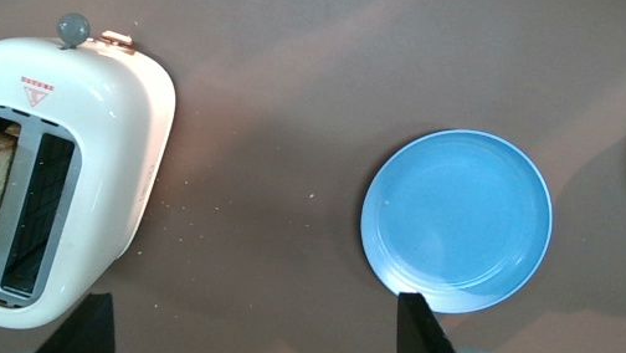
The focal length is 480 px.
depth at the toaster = 345 millimeters
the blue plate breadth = 199 millimeters
